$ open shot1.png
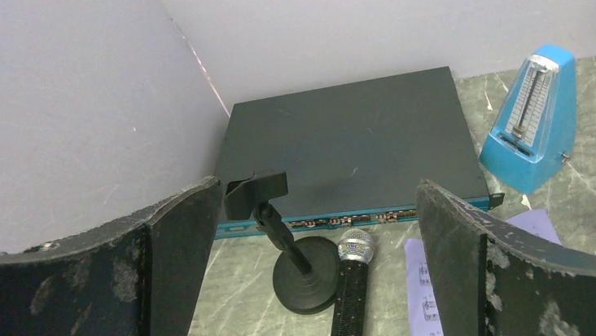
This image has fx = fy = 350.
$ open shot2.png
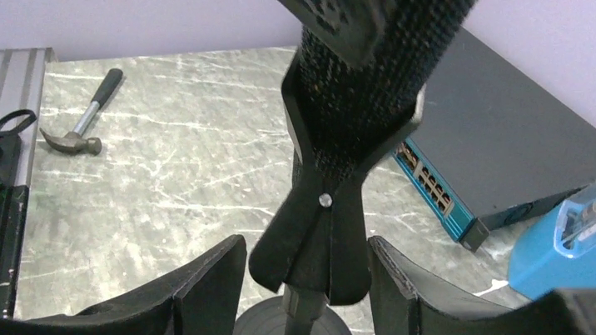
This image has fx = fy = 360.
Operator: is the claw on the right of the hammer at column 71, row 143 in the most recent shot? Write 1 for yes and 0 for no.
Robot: 1
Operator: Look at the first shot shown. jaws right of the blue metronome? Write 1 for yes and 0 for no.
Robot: 0
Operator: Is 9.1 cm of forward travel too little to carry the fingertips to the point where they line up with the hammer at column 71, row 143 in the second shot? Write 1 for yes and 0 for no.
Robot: 1
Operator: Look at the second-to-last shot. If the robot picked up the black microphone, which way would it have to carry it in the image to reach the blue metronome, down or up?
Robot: Up
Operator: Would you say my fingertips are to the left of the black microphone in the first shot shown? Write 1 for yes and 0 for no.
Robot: 1
